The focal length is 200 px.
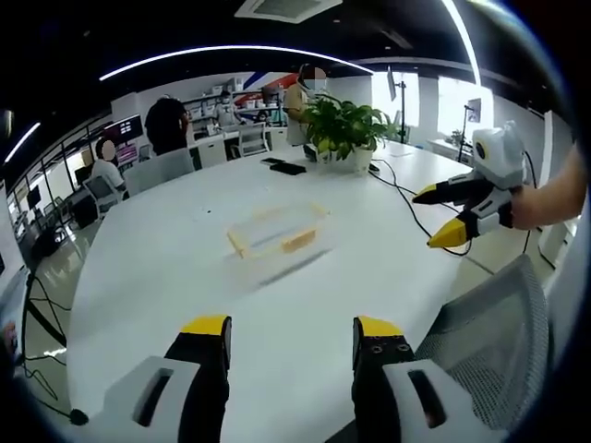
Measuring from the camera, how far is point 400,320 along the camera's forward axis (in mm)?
234

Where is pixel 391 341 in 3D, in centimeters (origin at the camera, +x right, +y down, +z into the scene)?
(4.7, 5.4, 7.2)

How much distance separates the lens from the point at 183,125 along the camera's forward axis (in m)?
1.780

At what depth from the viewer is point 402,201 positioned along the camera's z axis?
1.781 ft

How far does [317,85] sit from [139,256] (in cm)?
171.0

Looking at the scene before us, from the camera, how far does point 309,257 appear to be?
366 millimetres

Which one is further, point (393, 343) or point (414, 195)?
point (414, 195)

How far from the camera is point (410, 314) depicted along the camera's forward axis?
0.239m

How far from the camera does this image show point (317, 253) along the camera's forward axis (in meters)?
0.375

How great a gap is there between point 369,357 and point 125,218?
2.907 ft

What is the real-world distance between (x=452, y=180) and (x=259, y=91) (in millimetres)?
6095

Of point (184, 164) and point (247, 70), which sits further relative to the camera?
point (247, 70)

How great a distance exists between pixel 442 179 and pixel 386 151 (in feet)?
1.734

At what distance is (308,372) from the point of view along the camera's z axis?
7.49 inches

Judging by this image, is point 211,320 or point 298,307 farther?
point 298,307

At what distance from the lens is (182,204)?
613mm

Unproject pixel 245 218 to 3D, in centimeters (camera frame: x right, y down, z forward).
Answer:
(-12.4, -2.8, 50.2)

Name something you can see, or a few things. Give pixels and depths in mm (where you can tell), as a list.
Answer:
- white table [139, 277]: 323 mm
- clear container [281, 238]
